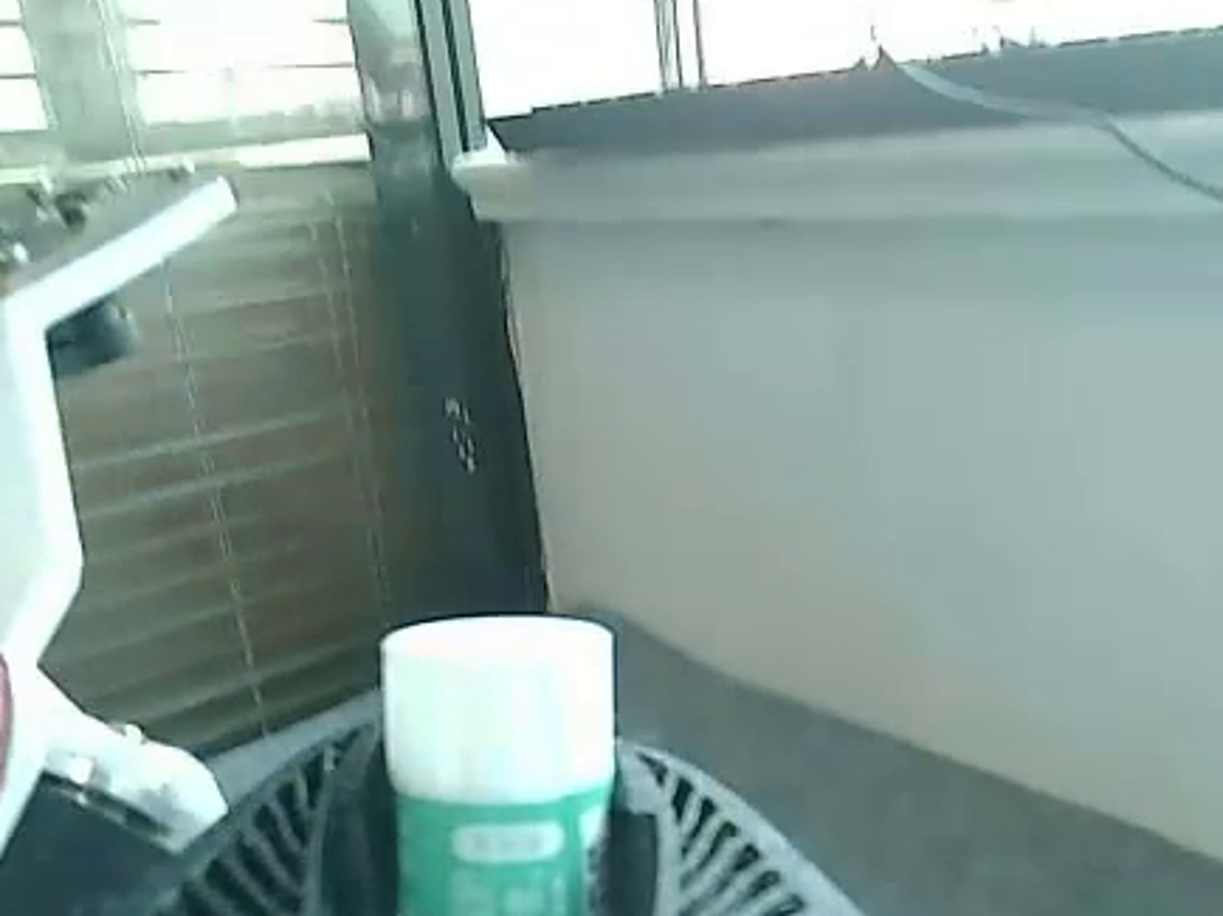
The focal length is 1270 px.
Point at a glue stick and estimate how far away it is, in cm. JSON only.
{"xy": [497, 703], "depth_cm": 11.0}
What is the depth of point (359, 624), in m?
0.796
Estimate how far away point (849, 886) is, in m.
0.497
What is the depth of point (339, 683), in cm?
79.4
